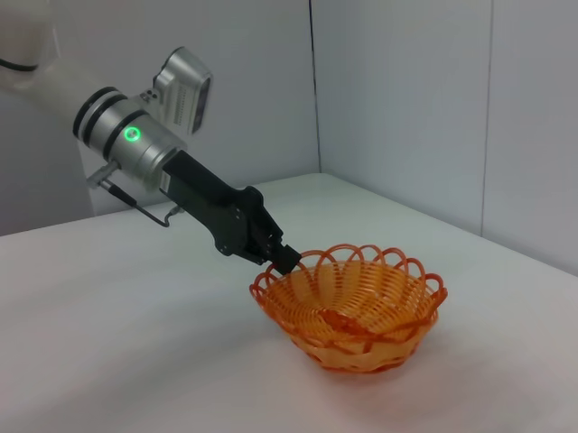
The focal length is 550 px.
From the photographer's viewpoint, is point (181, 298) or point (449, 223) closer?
point (181, 298)

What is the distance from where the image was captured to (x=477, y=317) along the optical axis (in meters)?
0.484

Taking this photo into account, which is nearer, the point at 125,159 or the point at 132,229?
the point at 125,159

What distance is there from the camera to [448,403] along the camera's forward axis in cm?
38.2

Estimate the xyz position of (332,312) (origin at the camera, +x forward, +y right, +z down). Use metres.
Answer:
(0.469, 0.033, 0.081)

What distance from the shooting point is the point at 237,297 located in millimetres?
554

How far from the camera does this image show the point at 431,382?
15.88 inches

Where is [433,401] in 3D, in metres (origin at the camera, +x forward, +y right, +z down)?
(0.384, 0.097, 0.128)

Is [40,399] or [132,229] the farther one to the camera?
[132,229]

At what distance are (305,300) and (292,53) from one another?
557 millimetres

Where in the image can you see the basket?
(352, 312)

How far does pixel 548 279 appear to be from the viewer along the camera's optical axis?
1.778 feet

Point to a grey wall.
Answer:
(405, 107)

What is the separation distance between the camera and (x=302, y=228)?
72.5cm

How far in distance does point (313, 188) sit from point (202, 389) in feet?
1.704

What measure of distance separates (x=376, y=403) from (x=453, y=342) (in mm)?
101

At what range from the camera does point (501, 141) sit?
59.5 cm

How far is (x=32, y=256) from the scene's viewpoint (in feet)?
2.304

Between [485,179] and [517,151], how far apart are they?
5.9cm
